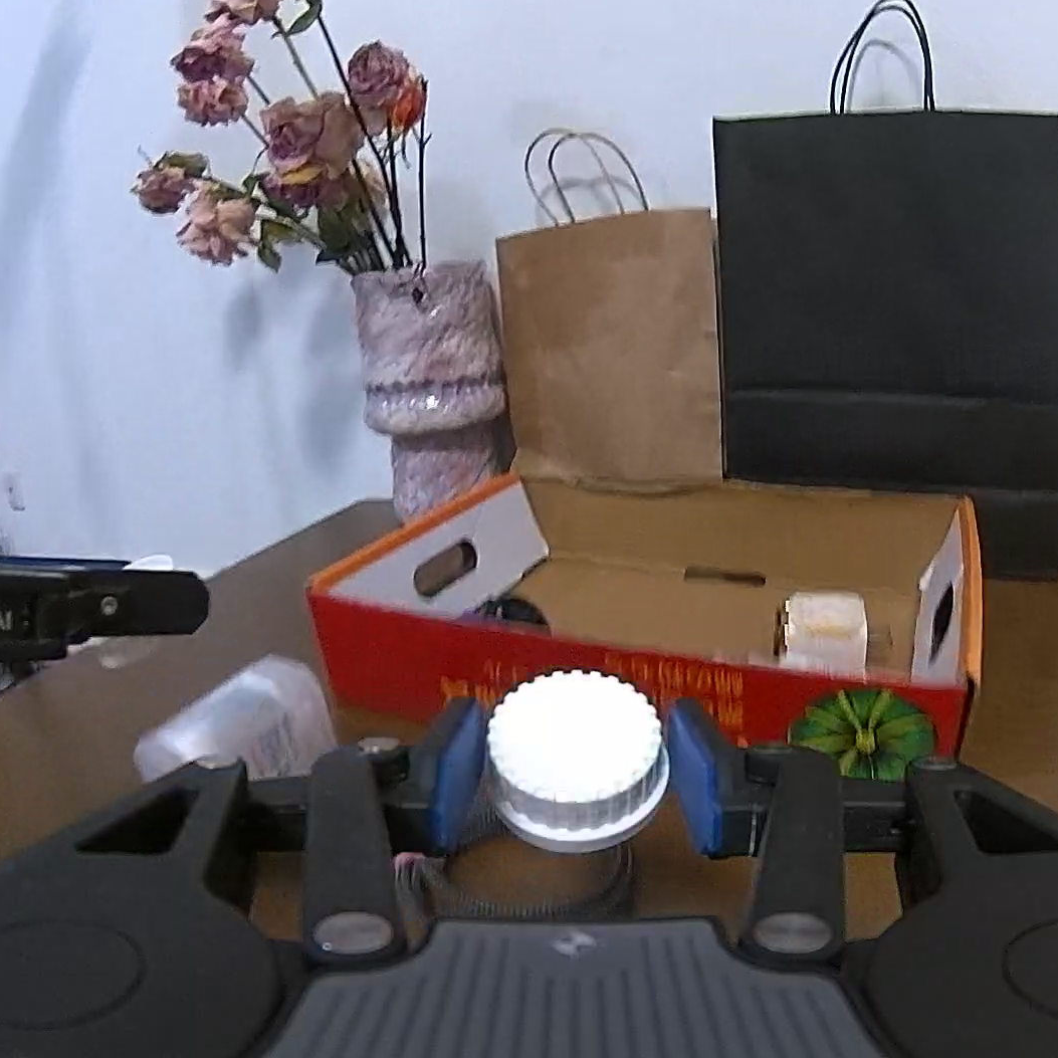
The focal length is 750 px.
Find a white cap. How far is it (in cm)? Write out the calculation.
Position in the image: (577, 744)
Opposite edges: (492, 769), (665, 752)
Span in the image = sqrt((665 - 492)^2 + (769 - 752)^2) = 174 px
Physical span: about 2.9 cm
Depth = focal length * physical span / span in the image = 750 * 2.9 / 174 = 12.5 cm
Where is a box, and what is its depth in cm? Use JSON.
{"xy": [655, 590], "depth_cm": 51.3}
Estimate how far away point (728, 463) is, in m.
0.538
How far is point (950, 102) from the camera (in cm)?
46.7
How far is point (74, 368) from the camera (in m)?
1.065
